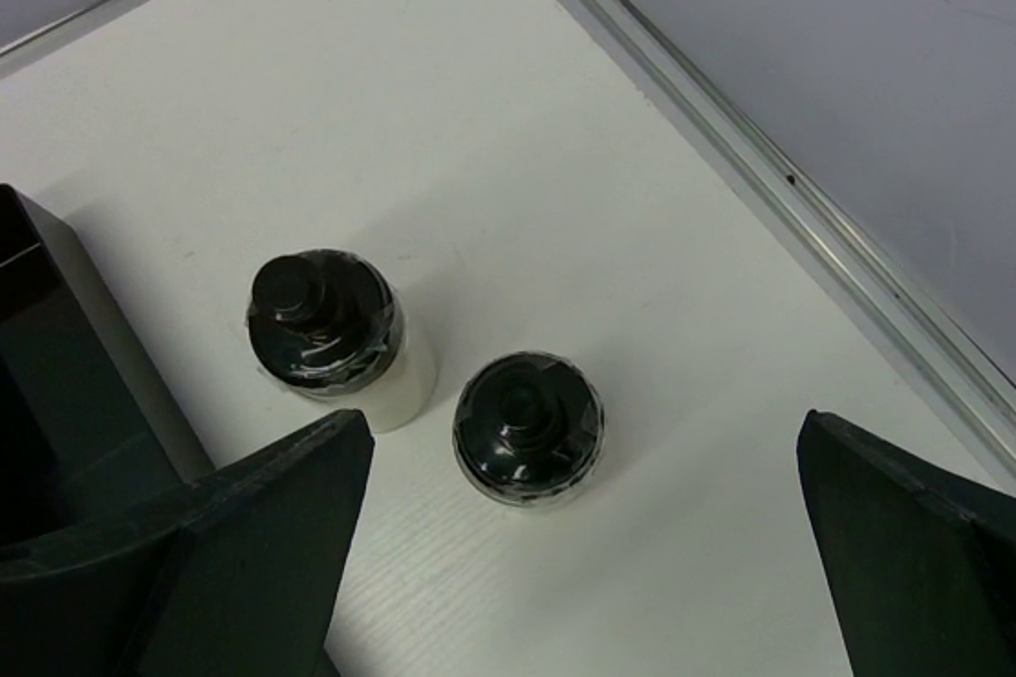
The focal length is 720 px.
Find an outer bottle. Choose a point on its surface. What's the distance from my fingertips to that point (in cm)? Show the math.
Where the fingertips would meet: at (579, 427), depth: about 14.9 cm
Outer bottle: at (332, 333), depth: about 27.5 cm
Forward = object depth - fingertip depth = 27.5 - 14.9 = 12.6 cm
Right of the fingertips: about -9.4 cm
Down from the fingertips: about -1.8 cm
Distance = sqrt(forward^2 + right^2 + down^2) = sqrt(12.6^2 + (-9.4)^2 + (-1.8)^2) = 15.8 cm
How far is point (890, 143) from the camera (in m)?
0.413
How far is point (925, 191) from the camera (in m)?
0.415
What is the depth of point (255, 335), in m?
0.279
